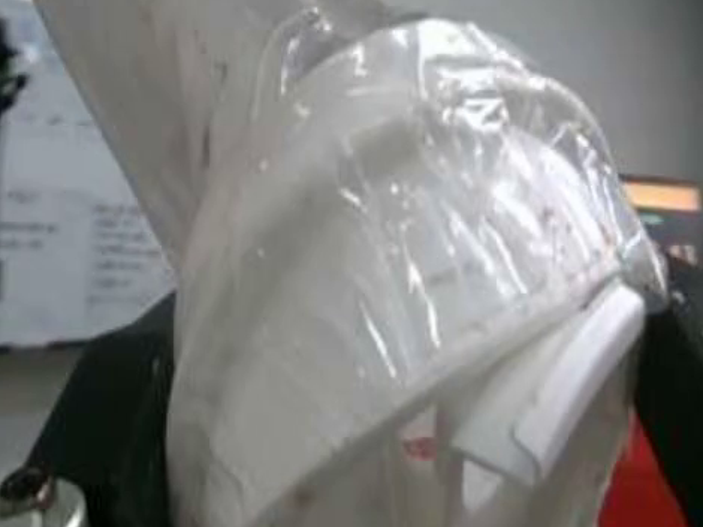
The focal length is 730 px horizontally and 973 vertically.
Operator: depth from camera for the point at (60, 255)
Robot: The point at (60, 255) sits about 93.0 in away.
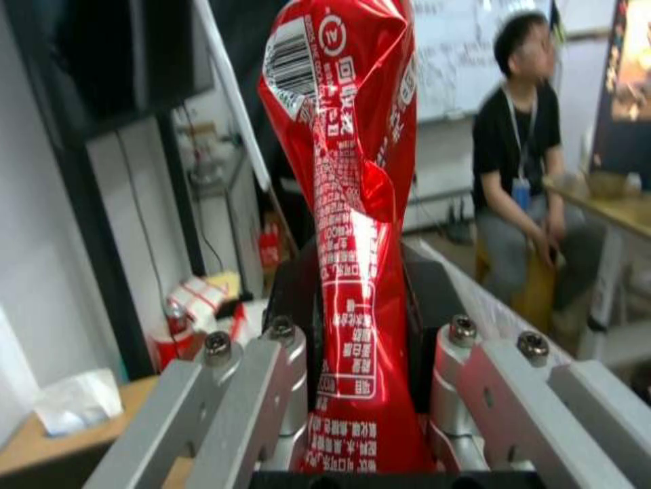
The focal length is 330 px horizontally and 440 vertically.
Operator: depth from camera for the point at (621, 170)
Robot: The point at (621, 170) sits about 38.4 in away.
